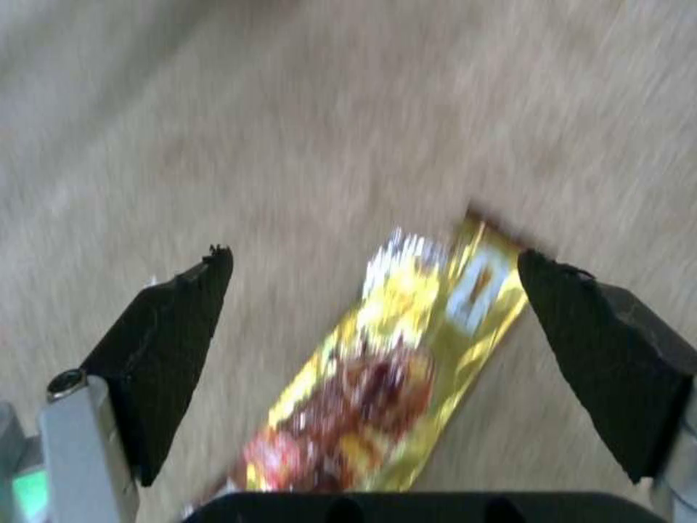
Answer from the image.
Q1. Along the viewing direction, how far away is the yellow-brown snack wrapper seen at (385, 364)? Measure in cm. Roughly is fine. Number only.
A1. 16

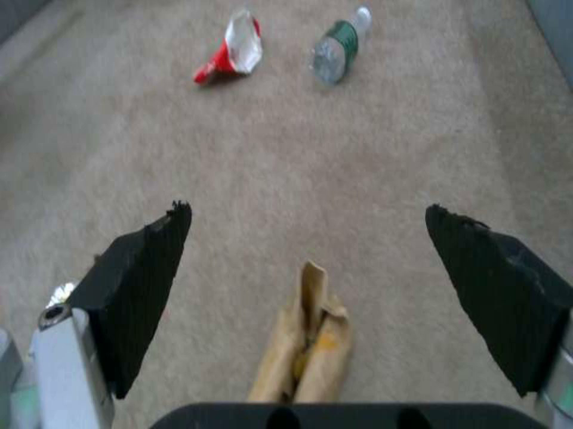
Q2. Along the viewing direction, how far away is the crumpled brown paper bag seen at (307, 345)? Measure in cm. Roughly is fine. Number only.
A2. 25

